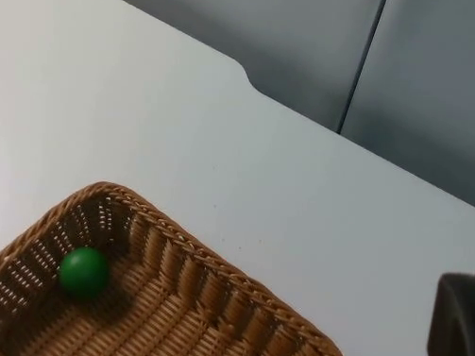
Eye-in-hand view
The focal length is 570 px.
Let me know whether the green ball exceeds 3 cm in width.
Yes
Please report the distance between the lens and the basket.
52.3 cm
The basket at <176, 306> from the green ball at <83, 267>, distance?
8.9 cm
